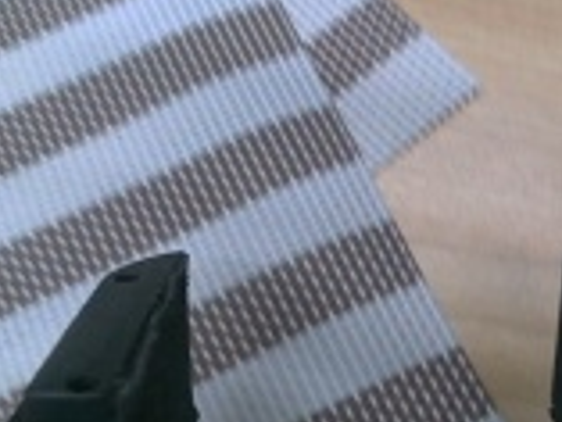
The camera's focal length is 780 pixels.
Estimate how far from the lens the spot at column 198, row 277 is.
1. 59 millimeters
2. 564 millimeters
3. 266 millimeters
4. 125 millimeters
4. 125 millimeters
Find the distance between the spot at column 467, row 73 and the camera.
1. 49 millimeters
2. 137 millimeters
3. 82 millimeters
2. 137 millimeters
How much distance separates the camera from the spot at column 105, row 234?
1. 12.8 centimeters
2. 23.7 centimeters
1. 12.8 centimeters
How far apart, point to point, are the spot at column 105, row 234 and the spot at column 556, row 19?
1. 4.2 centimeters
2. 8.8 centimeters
2. 8.8 centimeters
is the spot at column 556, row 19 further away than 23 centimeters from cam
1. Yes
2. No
2. No
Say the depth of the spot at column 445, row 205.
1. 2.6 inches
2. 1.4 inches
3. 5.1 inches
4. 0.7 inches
3. 5.1 inches
